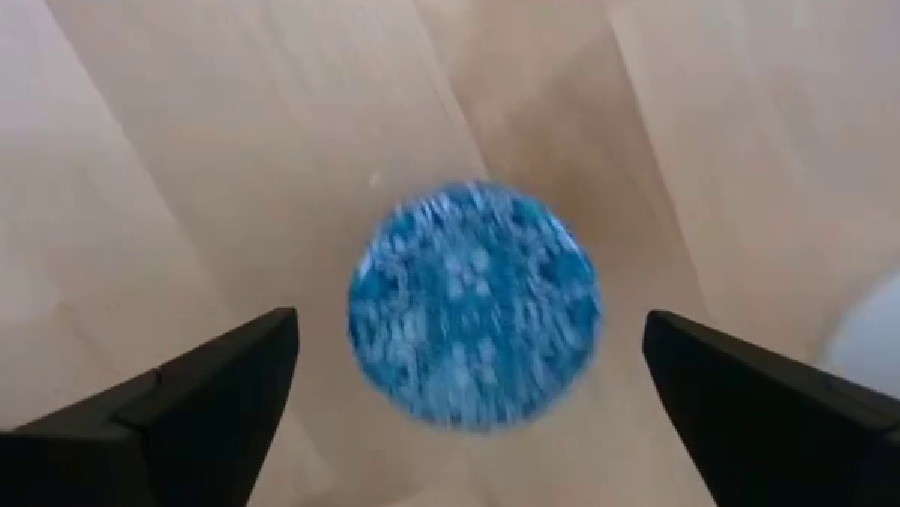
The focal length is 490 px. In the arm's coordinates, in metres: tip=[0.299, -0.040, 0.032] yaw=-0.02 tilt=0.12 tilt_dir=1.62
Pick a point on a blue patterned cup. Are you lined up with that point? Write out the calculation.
Blue patterned cup: pixel (474, 303)
Spot straight below the gripper: (476, 320)
Offset right in the image ≈ 0.000 m
Offset up in the image ≈ 0.005 m
Image right, in the arm's axes = (cos(yaw), sin(yaw)) = (cos(-0.02), sin(-0.02)) = (1.000, -0.020)
Image up, in the arm's axes = (-sin(yaw), cos(yaw)) = (0.020, 1.000)
Move = offset right · image right + offset up · image up = 0.000 · (1.000, -0.020) + 0.005 · (0.020, 1.000) = (0.000, 0.005) m
Target = tip + move = (0.299, -0.040) + (0.000, 0.005) = (0.299, -0.035) m
Length of the move = √(0.000² + 0.005²) = 0.005 m
Lined up (within 0.02 m)? 0.005 < 0.02, so yes
